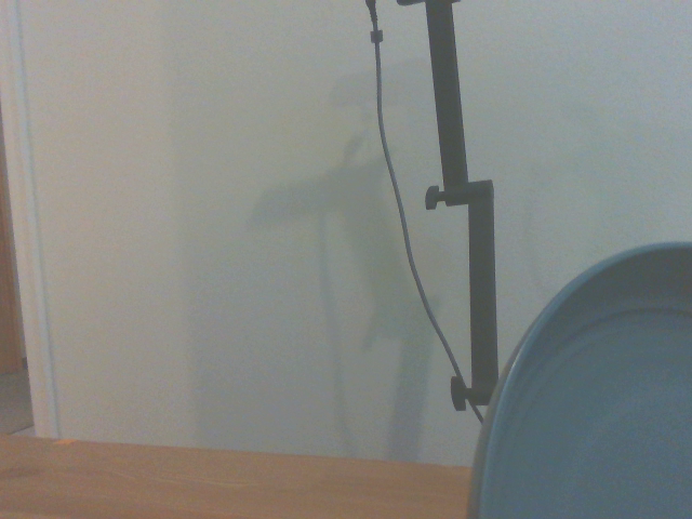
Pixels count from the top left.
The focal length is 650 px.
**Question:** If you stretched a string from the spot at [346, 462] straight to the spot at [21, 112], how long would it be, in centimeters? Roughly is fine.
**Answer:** 89 cm

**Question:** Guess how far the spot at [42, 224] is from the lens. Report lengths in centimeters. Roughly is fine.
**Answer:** 114 cm

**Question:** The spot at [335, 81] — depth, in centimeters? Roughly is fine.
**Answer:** 90 cm

